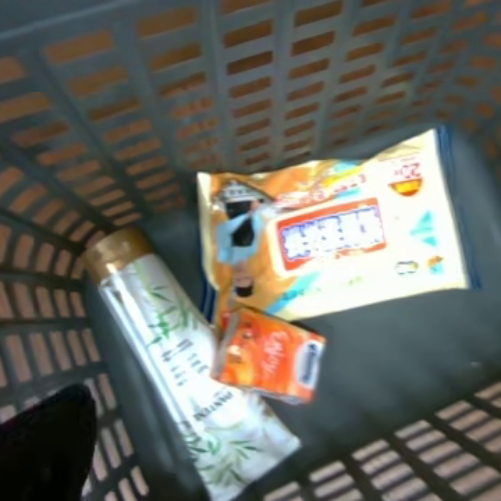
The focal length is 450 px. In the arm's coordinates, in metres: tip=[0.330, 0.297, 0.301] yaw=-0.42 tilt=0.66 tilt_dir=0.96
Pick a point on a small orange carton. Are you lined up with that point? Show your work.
Small orange carton: pixel (270, 354)
Where the gripper would land if lowered vertically: (251, 358)
Gap right in the image ≈ 0.013 m
Gap up in the image ≈ 0.003 m
Image right, in the arm's axes = (cos(yaw), sin(yaw)) = (cos(-0.42), sin(-0.42)) = (0.913, -0.408)
Image up, in the arm's axes = (-sin(yaw), cos(yaw)) = (0.408, 0.913)
Move = gap right * image right + gap up * image up = 0.013 * (0.913, -0.408) + 0.003 * (0.408, 0.913) = (0.013, -0.003) m
New position = tip + move = (0.330, 0.297) + (0.013, -0.003) = (0.343, 0.294) m
Distance to move = sqrt(0.013^2 + (-0.003)^2) = 0.013 m
Lined up (within 0.02 m)? 0.013 < 0.02, so yes
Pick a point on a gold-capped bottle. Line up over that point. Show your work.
Gold-capped bottle: pixel (183, 376)
Where the gripper would land if lowered vertically: (251, 358)
Gap right in the image ≈ -0.049 m
Gap up in the image ≈ -0.013 m
Image right, in the arm's axes = (cos(yaw), sin(yaw)) = (cos(-0.42), sin(-0.42)) = (0.913, -0.408)
Image up, in the arm's axes = (-sin(yaw), cos(yaw)) = (0.408, 0.913)
Move = gap right * image right + gap up * image up = -0.049 * (0.913, -0.408) + (-0.013) * (0.408, 0.913) = (-0.050, 0.008) m
New position = tip + move = (0.330, 0.297) + (-0.050, 0.008) = (0.280, 0.305) m
Distance to move = sqrt((-0.050)^2 + 0.008^2) = 0.051 m
Lined up before moving (within 0.02 m)? 0.051 >= 0.02, so no
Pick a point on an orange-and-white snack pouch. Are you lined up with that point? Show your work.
Orange-and-white snack pouch: pixel (334, 228)
Where the gripper would land if lowered vertically: (251, 358)
Gap right in the image ≈ 0.061 m
Gap up in the image ≈ 0.098 m
Image right, in the arm's axes = (cos(yaw), sin(yaw)) = (cos(-0.42), sin(-0.42)) = (0.913, -0.408)
Image up, in the arm's axes = (-sin(yaw), cos(yaw)) = (0.408, 0.913)
Move = gap right * image right + gap up * image up = 0.061 * (0.913, -0.408) + 0.098 * (0.408, 0.913) = (0.096, 0.065) m
New position = tip + move = (0.330, 0.297) + (0.096, 0.065) = (0.426, 0.362) m
Distance to move = sqrt(0.096^2 + 0.065^2) = 0.116 m
Lined up (within 0.02 m)? 0.116 >= 0.02, so no
